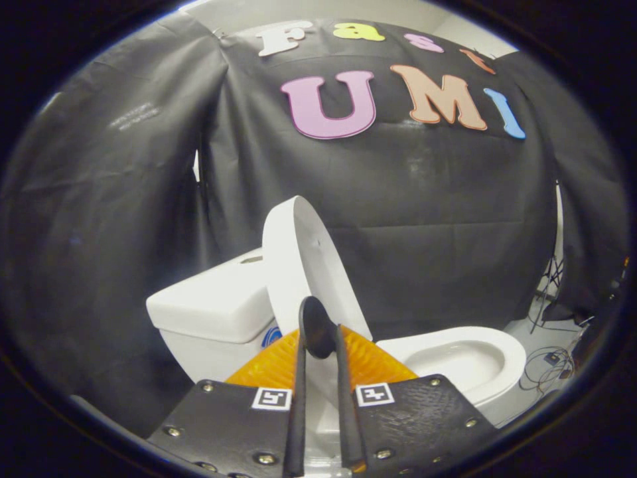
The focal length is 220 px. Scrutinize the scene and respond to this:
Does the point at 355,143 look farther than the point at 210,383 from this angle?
Yes

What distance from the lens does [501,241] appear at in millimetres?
610

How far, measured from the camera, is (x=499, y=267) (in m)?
0.629

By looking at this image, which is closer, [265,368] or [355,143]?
[265,368]

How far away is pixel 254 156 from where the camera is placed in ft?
2.087

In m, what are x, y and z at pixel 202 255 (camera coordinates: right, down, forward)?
(-0.361, 0.055, 0.606)

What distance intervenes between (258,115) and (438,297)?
0.973 m

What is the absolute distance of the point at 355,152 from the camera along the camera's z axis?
0.621 m

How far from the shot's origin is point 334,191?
65.1 centimetres

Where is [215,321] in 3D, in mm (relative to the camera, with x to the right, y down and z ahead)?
(-82, 74, 147)

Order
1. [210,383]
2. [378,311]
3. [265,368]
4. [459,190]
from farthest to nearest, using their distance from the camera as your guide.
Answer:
[378,311], [459,190], [265,368], [210,383]

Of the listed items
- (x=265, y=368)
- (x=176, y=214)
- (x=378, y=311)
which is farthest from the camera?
(x=378, y=311)

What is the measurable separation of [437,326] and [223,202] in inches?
36.79

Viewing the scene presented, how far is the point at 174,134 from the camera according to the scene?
44.0cm

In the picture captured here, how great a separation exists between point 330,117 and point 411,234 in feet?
1.654

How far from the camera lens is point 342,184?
645 millimetres

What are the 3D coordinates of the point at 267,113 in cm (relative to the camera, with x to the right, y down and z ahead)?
(-17.0, -49.0, 61.0)

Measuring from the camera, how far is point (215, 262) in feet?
2.114

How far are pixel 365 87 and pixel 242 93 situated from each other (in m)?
0.439

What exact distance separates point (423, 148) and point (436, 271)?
18.70 inches

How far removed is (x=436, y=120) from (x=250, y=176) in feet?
2.215

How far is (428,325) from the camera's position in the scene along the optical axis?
70.6 centimetres

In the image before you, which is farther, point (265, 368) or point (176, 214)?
point (176, 214)
